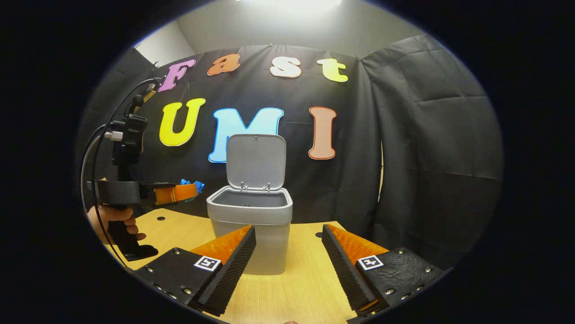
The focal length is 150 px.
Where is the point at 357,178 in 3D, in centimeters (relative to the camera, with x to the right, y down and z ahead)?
(37.0, 7.7, 71.4)

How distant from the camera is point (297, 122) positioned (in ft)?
2.137

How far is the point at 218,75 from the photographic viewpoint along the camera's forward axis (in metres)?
0.596

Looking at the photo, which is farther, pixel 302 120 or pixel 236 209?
pixel 302 120

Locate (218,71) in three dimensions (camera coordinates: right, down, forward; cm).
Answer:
(-42.5, -63.9, 59.6)

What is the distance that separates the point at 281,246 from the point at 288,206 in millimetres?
124

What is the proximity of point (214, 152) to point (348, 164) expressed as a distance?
2.219 ft

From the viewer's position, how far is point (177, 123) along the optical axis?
22.35 inches

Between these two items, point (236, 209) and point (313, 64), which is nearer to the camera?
point (236, 209)

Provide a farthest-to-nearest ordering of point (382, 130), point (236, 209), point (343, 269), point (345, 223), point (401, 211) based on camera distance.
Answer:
point (345, 223) → point (382, 130) → point (401, 211) → point (236, 209) → point (343, 269)

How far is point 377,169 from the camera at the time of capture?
2.204 feet

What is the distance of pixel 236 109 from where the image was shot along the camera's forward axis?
612mm

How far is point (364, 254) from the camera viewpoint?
77mm

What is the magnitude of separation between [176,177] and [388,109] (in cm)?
121.1

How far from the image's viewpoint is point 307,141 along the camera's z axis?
26.31 inches

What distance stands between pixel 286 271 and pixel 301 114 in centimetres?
72.6

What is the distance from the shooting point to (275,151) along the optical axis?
1.432ft

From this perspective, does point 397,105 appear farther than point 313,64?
No

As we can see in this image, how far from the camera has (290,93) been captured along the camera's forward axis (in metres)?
0.646

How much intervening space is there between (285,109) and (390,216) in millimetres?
819

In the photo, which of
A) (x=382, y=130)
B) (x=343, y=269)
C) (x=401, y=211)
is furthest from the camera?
(x=382, y=130)

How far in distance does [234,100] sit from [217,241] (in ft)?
2.349

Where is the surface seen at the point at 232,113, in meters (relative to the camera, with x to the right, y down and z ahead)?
(-0.272, -0.284, 0.597)
